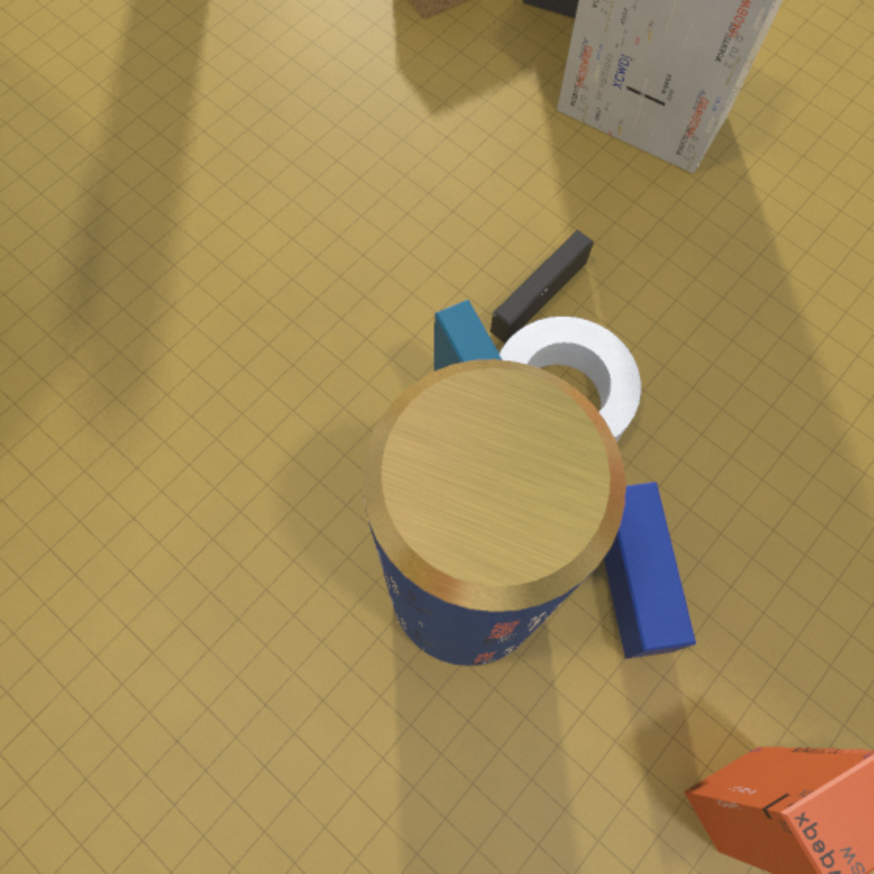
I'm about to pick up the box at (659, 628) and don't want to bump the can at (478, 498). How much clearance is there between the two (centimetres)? 2.3 cm
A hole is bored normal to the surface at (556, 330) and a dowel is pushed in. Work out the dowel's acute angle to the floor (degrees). 90°
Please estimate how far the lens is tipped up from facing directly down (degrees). 20°
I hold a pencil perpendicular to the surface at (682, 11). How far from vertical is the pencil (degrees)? 90°
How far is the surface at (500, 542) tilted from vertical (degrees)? 90°
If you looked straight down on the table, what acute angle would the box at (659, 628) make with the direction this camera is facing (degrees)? 9°
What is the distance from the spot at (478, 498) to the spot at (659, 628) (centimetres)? 12.4 cm
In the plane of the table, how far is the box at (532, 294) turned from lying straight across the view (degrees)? 47°
